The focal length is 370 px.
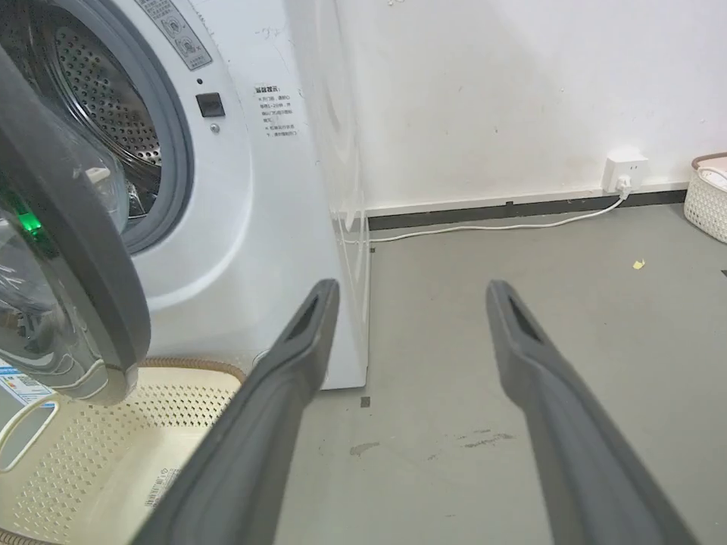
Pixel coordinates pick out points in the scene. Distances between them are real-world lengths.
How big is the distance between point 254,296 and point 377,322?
0.343 m

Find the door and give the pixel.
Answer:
(48, 197)

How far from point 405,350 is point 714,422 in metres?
0.513

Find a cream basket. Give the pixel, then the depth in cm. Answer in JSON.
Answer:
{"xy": [107, 447], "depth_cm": 61.2}

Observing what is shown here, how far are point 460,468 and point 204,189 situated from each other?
1.670ft

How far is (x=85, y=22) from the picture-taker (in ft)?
1.101

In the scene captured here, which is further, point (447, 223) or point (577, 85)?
point (447, 223)

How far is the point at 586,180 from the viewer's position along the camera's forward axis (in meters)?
0.945

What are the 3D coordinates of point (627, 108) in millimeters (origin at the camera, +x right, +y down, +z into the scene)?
(646, -404, 834)

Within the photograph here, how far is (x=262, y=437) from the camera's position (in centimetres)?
6.9

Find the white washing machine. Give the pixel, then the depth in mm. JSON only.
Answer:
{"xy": [260, 227], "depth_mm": 441}

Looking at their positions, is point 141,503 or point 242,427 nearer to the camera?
point 242,427

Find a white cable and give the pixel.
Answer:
[494, 225]

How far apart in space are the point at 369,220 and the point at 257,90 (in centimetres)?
71.3

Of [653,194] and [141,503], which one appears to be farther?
[653,194]

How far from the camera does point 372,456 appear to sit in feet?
1.873

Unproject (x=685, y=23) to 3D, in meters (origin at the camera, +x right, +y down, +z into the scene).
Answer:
(0.709, -0.553, 0.715)

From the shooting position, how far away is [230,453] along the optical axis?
0.211ft

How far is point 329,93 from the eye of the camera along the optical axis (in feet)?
1.622

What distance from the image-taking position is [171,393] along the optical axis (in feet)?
1.979

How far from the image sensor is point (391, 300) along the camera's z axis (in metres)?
0.842
